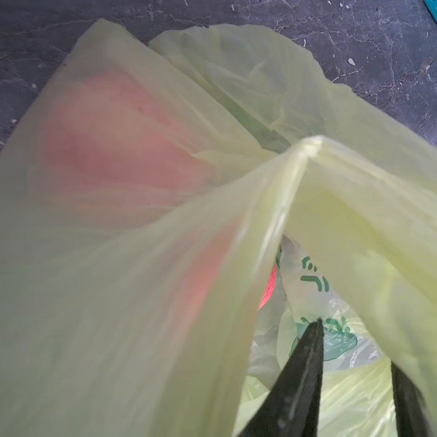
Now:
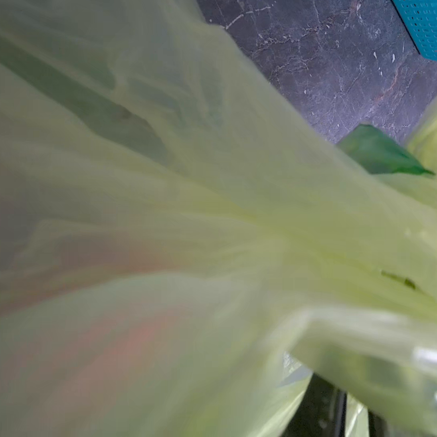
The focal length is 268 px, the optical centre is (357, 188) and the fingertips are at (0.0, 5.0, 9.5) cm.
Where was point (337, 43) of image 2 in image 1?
[407, 96]
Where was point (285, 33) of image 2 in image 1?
[367, 89]
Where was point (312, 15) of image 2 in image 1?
[389, 75]
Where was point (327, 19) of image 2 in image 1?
[400, 78]
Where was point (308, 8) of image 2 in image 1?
[386, 70]
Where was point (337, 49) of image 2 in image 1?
[407, 101]
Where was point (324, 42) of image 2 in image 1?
[397, 95]
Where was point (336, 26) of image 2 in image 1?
[407, 83]
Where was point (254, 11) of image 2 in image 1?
[346, 74]
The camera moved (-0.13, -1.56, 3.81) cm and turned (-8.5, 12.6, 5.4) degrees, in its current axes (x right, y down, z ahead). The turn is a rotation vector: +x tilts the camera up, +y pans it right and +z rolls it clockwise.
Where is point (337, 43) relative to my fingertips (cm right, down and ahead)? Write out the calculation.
In image 1: (407, 96)
Lens distortion: small
With the camera's turn undone = (407, 96) rotated by (8.5, -12.6, -5.4) degrees = (338, 49)
Parallax in y = 49 - 43 = 6 px, too small to triangulate
Depth by eye: about 27.1 cm
Right of the camera: about -2.0 cm
Down from the camera: about -13.7 cm
From the fingertips = (right, down, depth) - fingertips = (-2.0, -13.7, 27.1) - (0.0, 5.0, 9.5) = (-2.0, -18.7, 17.6) cm
Would closing now pinch that exact spot? no
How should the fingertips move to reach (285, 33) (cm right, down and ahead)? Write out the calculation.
In image 1: (367, 89)
Lens distortion: small
With the camera's turn undone = (367, 89) rotated by (8.5, -12.6, -5.4) degrees = (294, 40)
Parallax in x = 294 - 285 = 9 px, too small to triangulate
Depth by eye: about 21.9 cm
Right of the camera: about -5.9 cm
Down from the camera: about -11.8 cm
From the fingertips = (right, down, depth) - fingertips = (-5.9, -11.8, 21.9) - (0.0, 5.0, 9.5) = (-5.9, -16.8, 12.4) cm
Would closing now pinch that exact spot? no
